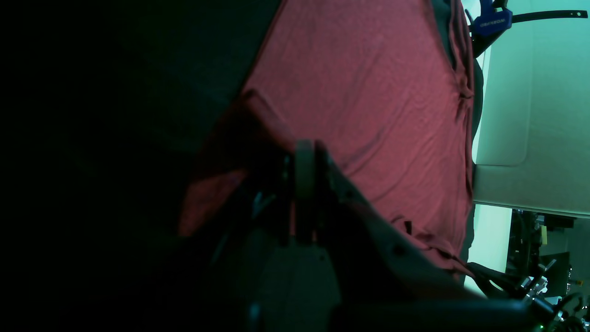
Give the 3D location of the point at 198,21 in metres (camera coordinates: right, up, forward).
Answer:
(-0.061, 0.089, 0.151)

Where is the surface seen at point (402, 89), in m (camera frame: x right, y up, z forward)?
(0.143, 0.111, 0.350)

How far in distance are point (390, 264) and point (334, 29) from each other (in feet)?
0.777

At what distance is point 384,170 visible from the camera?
1.052 ft

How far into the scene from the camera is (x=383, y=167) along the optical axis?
31.9 centimetres

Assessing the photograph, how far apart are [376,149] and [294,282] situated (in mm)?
180

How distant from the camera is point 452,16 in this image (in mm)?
483

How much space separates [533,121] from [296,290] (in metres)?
0.840

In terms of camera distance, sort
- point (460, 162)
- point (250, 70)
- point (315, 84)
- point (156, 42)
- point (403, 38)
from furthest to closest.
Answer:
point (460, 162) > point (403, 38) > point (315, 84) > point (250, 70) > point (156, 42)

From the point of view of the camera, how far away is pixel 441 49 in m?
0.458

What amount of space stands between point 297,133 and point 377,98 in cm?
14.3

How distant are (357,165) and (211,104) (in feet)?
0.563

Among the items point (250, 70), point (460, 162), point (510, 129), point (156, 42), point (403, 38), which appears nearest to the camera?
point (156, 42)

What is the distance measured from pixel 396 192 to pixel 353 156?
0.388ft

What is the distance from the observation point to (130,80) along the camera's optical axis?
129mm

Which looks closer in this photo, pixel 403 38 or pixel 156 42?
pixel 156 42

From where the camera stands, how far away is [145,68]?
133 millimetres

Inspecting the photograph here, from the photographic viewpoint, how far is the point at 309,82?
217 mm

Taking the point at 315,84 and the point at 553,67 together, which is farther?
the point at 553,67

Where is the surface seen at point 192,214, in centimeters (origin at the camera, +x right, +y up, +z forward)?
(-6.5, -2.8, 15.3)

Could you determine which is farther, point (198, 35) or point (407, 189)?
point (407, 189)

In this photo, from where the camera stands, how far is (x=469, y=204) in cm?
64.9

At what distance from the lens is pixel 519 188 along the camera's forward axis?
0.655 metres
